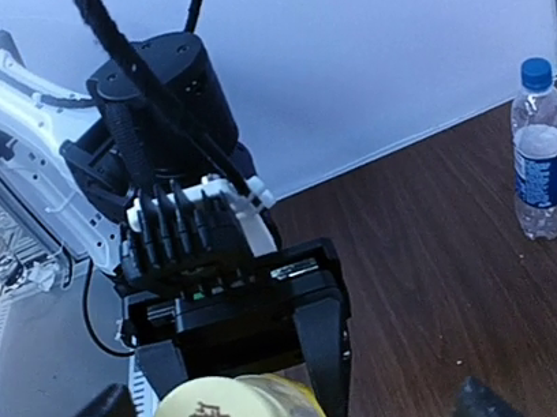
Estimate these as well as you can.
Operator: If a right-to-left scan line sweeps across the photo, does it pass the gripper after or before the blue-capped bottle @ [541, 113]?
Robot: After.
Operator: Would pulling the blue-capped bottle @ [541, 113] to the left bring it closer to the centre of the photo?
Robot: Yes.
